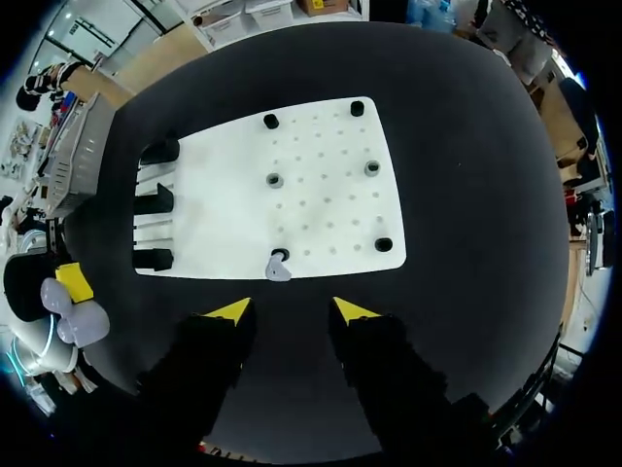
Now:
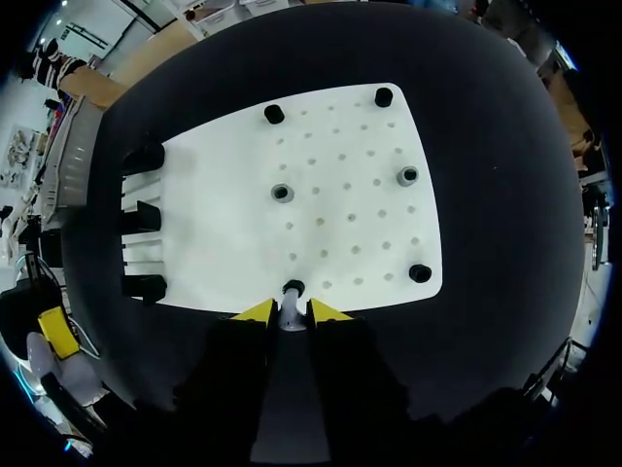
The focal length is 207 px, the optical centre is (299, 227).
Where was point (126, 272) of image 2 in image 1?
[137, 249]
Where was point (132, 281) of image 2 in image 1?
[146, 253]
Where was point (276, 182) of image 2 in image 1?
[270, 172]
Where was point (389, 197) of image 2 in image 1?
[358, 185]
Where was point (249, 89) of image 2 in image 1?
[252, 100]
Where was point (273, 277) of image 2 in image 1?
[264, 245]
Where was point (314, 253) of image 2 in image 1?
[297, 227]
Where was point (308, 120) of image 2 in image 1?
[297, 126]
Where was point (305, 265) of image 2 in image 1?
[290, 236]
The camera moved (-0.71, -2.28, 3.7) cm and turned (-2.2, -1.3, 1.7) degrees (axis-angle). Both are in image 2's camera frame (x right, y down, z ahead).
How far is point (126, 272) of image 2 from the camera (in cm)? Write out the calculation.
Same point in image 1: (137, 249)
Lens distortion: too large to triangulate
Estimated depth ≈ 16.9 cm
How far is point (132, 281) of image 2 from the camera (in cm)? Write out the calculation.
Same point in image 1: (146, 253)
Lens distortion: too large to triangulate
Estimated depth ≈ 13.6 cm
